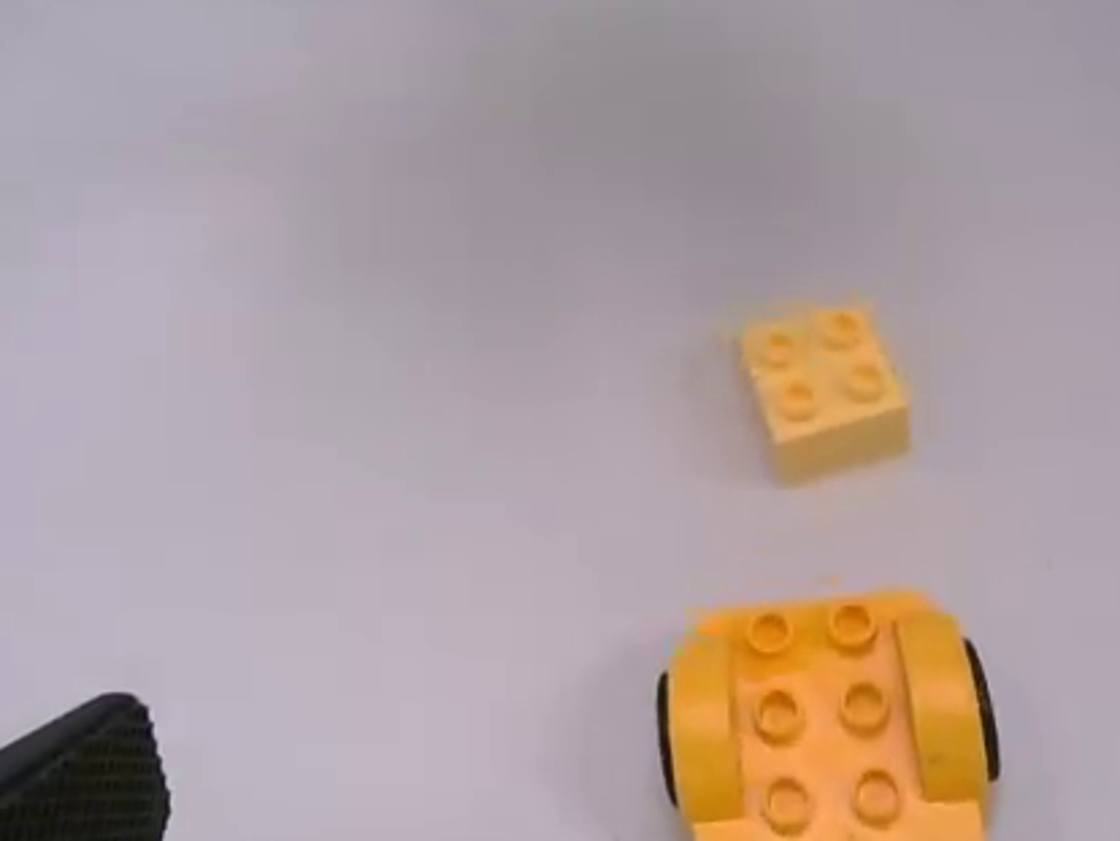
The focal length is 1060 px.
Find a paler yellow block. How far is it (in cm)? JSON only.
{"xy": [831, 393], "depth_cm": 24.6}
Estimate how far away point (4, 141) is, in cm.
41.4
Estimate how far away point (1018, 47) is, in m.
0.344
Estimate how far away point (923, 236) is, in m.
0.298
